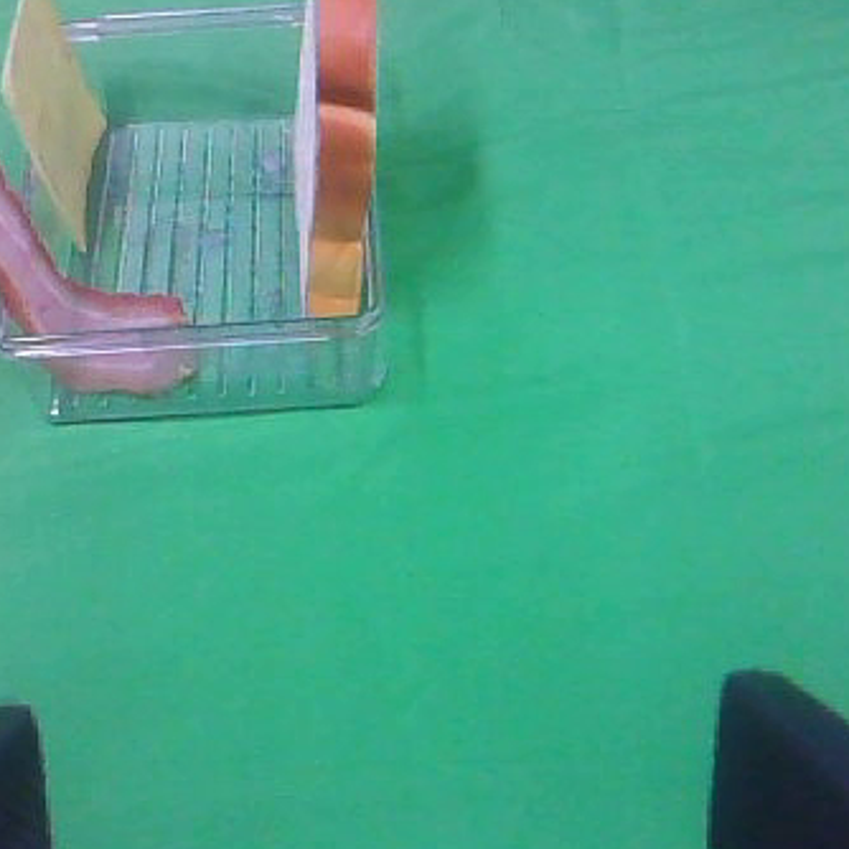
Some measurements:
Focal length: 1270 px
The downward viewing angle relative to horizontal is 50°.
